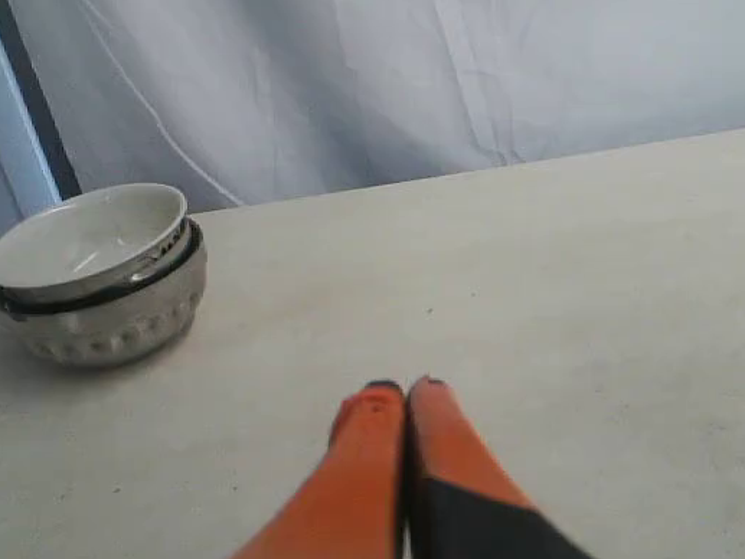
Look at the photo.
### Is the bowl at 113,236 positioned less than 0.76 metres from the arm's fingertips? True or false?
True.

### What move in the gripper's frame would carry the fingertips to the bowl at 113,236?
Left 0.207 metres, down 0.106 metres and forward 0.382 metres.

